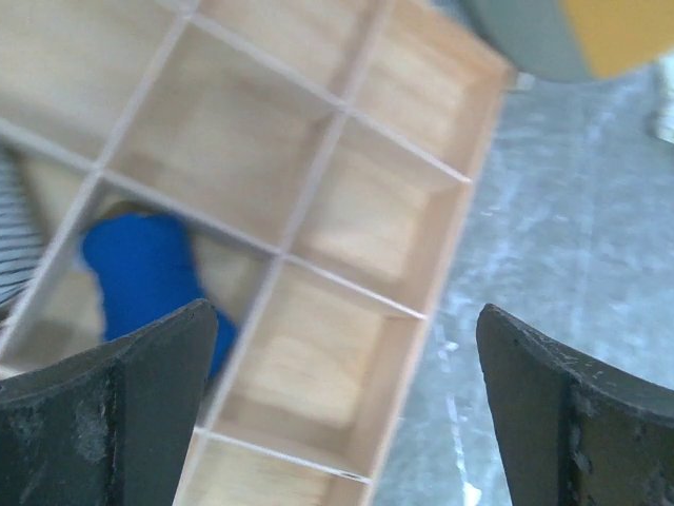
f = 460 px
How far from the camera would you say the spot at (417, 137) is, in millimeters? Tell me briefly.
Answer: 378 mm, roughly.
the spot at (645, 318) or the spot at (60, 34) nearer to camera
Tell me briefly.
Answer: The spot at (60, 34) is closer.
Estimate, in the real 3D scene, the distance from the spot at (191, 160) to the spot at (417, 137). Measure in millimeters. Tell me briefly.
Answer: I get 182 mm.
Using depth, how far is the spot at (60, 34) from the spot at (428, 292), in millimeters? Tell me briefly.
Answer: Around 286 mm.
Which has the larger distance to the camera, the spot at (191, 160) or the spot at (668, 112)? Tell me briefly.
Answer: The more distant is the spot at (668, 112).
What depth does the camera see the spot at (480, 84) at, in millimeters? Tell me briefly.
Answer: Depth: 378 mm.
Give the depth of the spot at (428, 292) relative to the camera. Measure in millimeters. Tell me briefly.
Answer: Roughly 319 mm.
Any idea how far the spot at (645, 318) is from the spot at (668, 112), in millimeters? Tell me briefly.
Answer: Somewhere around 239 mm.
